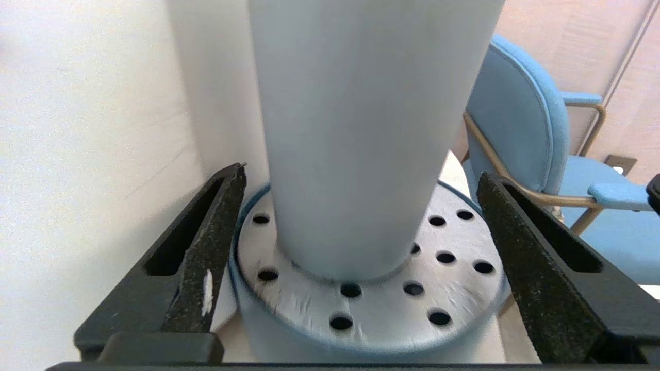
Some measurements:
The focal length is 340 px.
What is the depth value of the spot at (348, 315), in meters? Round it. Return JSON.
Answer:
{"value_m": 0.12}
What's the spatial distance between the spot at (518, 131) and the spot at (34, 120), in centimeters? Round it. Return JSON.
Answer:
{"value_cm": 66}
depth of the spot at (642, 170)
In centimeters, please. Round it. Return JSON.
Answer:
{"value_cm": 112}
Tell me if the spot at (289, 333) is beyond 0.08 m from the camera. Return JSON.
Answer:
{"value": true}
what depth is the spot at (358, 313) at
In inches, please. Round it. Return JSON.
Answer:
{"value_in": 5}
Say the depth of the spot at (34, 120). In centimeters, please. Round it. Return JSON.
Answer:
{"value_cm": 8}
